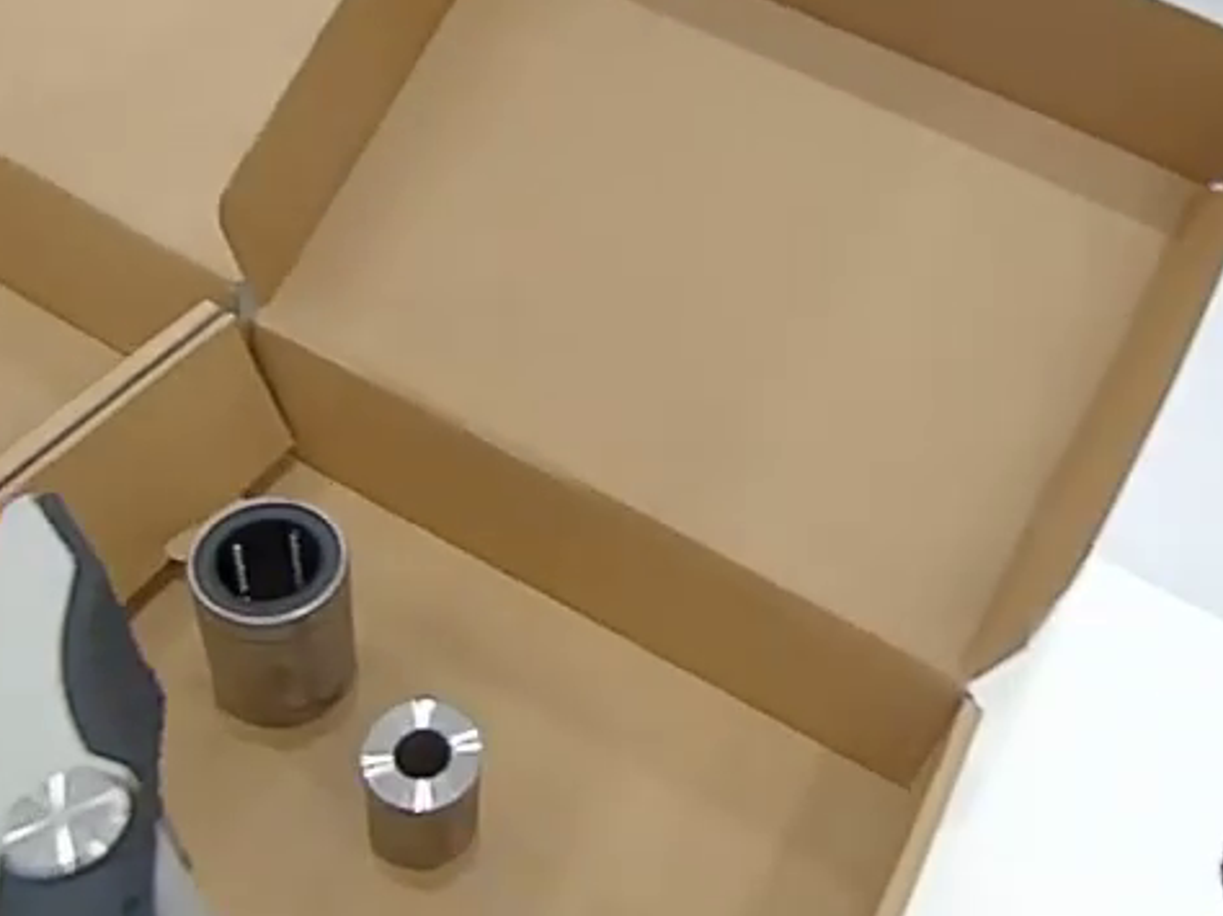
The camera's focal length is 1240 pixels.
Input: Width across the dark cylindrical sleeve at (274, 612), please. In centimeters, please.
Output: 4.7 cm.
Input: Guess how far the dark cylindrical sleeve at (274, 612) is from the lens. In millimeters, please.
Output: 388 mm.
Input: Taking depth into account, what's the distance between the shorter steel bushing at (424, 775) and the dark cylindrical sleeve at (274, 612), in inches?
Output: 2.8 in.
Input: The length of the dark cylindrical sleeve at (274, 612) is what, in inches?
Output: 3.2 in.
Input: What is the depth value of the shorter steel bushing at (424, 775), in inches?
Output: 15.8 in.
